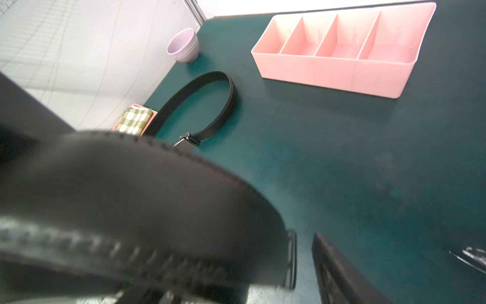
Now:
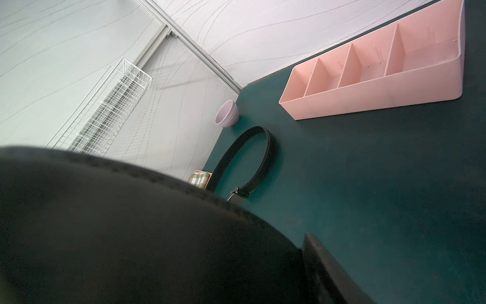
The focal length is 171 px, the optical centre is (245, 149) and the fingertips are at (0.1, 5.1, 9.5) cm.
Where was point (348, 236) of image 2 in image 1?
[289, 192]
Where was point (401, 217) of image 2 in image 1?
[332, 182]
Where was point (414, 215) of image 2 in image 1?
[341, 181]
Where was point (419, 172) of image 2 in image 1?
[353, 150]
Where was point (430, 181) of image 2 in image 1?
[359, 158]
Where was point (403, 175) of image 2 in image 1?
[342, 150]
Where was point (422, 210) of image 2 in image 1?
[347, 178]
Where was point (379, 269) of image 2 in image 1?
[305, 218]
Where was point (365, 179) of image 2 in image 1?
[312, 148]
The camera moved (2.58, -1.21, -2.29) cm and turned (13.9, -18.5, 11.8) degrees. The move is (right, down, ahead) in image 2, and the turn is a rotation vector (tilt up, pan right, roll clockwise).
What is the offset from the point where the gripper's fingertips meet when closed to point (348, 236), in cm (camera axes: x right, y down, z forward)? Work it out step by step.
In image 1: (289, 192)
Lens distortion: small, but non-square pixels can throw off triangulation
Estimated depth ≈ 25.1 cm
Right of the camera ≈ 15.2 cm
Down from the camera ≈ 12.0 cm
From the fingertips = (right, down, depth) - fingertips = (15.2, 12.0, 25.1) - (0.1, 5.1, 9.5) = (15.1, 6.9, 15.6) cm
Between the fingers? no
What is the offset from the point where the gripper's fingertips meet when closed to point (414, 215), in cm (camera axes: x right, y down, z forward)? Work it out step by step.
In image 1: (341, 181)
Lens distortion: small
Corrected for the turn = (341, 181) rotated by (-13.9, 18.5, -11.8) degrees = (459, 208)
Disparity in x = 459 - 414 = 45 px
Pixels from centre = 459 - 245 = 214 px
Depth = (focal length × move right - pixels from centre × move ahead) / disparity = (171 × 2.58 - 214 × (-2.29)) / 45 = (441.18 - (-490.06)) / 45 = 931.24 / 45 = 20.7 cm
Right of the camera ≈ 20.5 cm
Down from the camera ≈ 7.6 cm
From the fingertips = (right, down, depth) - fingertips = (20.5, 7.6, 20.7) - (0.1, 5.1, 9.5) = (20.4, 2.5, 11.2) cm
Between the fingers? no
